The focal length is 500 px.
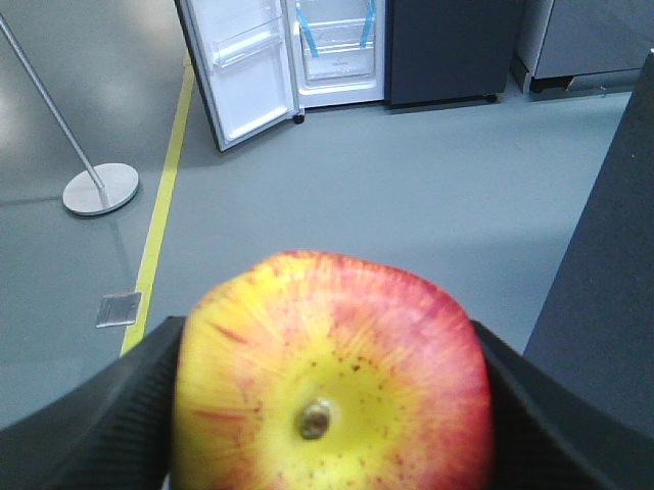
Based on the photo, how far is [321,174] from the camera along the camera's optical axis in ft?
6.09

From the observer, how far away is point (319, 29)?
1942 mm

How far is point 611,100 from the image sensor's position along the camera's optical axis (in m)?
2.02

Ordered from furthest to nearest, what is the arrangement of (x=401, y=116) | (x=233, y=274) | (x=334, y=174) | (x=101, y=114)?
(x=101, y=114)
(x=401, y=116)
(x=334, y=174)
(x=233, y=274)

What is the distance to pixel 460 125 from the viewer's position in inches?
78.62

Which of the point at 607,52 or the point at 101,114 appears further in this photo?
the point at 101,114

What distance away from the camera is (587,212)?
752 millimetres

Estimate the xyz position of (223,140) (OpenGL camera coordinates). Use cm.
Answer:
(-38.4, 33.5, -189.0)

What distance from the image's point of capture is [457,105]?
2093mm

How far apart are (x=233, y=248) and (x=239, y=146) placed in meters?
0.55

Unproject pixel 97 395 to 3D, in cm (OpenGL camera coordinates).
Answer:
(-3.7, -2.7, -8.1)

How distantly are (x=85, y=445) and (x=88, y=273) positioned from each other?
5.612 feet

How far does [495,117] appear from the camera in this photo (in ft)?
6.60

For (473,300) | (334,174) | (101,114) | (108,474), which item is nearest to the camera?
(108,474)

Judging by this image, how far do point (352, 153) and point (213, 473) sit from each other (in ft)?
6.15

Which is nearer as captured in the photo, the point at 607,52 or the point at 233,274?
the point at 233,274

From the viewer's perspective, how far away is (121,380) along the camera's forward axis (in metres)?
0.09

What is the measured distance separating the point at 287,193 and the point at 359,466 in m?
1.72

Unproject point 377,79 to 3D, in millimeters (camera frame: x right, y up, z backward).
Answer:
(212, 620, -2074)

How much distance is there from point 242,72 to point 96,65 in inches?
48.68

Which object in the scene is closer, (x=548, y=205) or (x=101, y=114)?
(x=548, y=205)

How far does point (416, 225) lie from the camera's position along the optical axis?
1.64m

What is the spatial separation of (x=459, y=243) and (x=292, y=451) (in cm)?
154.8
